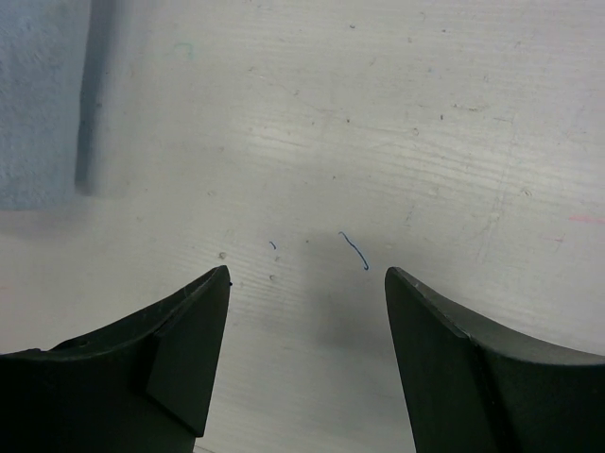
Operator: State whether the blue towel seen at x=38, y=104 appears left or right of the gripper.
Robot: In this image, the blue towel seen at x=38, y=104 sits on the gripper's left.
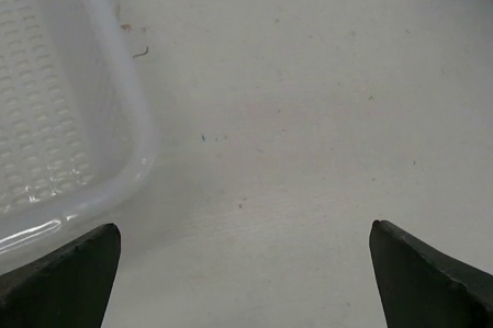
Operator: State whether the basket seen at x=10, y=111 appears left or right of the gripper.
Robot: In this image, the basket seen at x=10, y=111 sits on the gripper's left.
